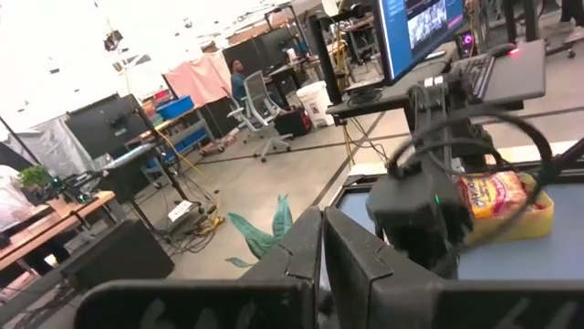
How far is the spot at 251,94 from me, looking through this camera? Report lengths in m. Around 3.95 meters
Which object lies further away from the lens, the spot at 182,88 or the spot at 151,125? The spot at 182,88
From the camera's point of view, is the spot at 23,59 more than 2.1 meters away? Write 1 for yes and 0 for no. 1
